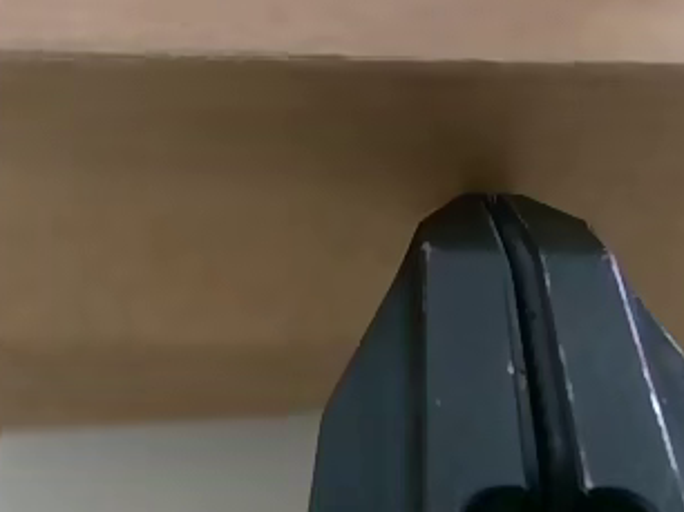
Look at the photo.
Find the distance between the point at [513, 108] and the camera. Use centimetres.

9.0 centimetres

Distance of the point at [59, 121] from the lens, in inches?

3.4 inches

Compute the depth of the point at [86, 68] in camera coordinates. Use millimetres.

82 millimetres

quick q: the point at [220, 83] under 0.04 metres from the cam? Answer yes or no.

no

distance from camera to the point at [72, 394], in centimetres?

11.2 centimetres

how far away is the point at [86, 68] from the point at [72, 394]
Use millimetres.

46 millimetres

